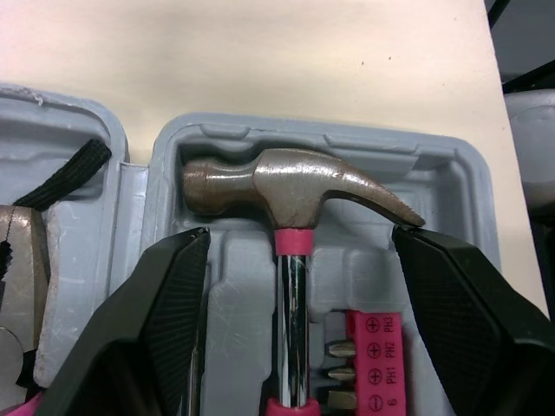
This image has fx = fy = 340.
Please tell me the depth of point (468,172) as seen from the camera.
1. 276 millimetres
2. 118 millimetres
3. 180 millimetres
2. 118 millimetres
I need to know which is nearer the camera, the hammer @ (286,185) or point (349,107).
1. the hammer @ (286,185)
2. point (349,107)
1. the hammer @ (286,185)
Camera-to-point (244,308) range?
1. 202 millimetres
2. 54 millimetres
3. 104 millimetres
3. 104 millimetres
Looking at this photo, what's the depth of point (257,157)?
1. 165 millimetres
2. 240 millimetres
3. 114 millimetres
3. 114 millimetres
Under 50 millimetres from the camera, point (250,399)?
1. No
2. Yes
1. No
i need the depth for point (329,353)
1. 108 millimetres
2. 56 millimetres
1. 108 millimetres
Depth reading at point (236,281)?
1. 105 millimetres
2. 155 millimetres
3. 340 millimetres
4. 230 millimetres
1. 105 millimetres
